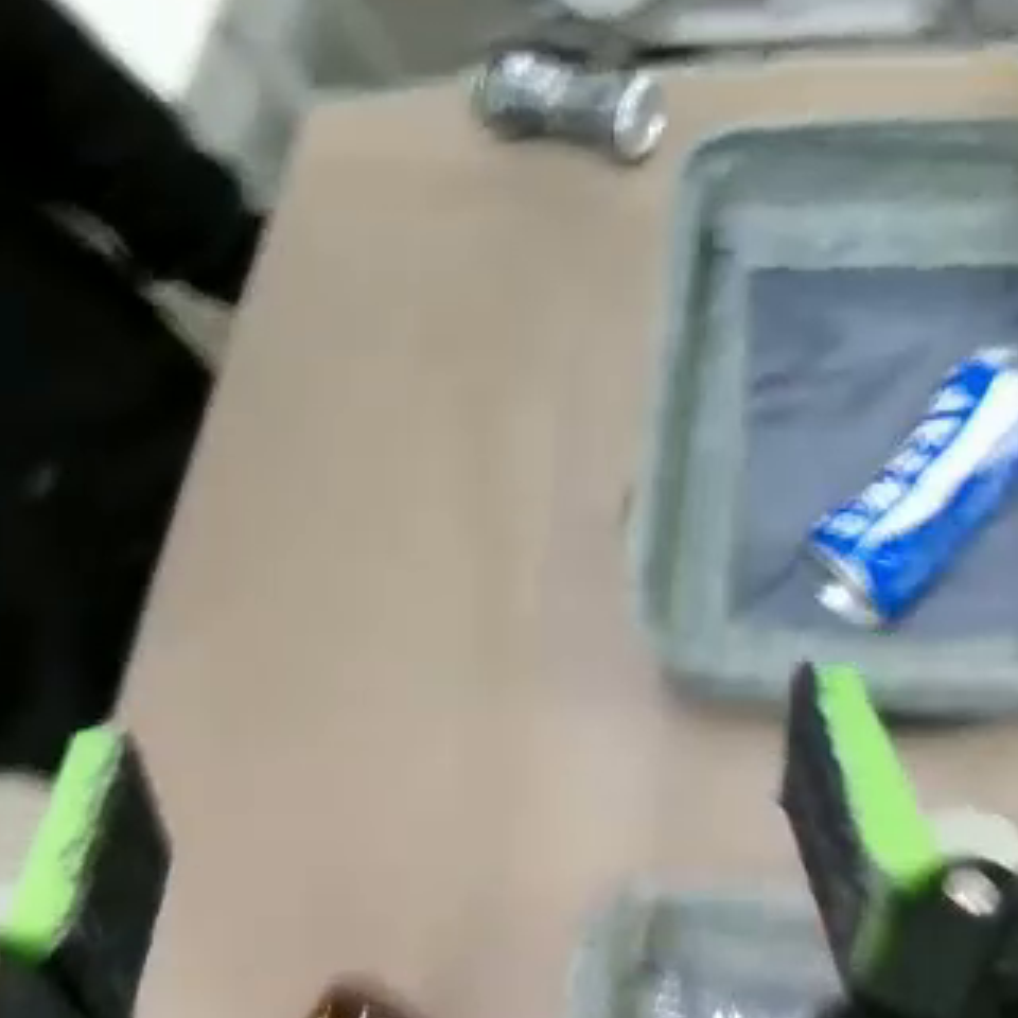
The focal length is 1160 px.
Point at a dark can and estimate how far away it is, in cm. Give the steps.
Pixel: (539, 90)
Edge pixels: (476, 82), (663, 120)
Apparent size = sqrt((663 - 476)^2 + (120 - 82)^2) = 191 px
Real size ≈ 11.7 cm
Depth = focal length * real size / apparent size = 1160 * 11.7 / 191 = 71.1 cm
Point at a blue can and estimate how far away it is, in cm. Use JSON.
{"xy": [885, 542], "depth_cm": 47.1}
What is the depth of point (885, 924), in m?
0.093
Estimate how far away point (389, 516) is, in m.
0.633
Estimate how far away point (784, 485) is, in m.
0.546
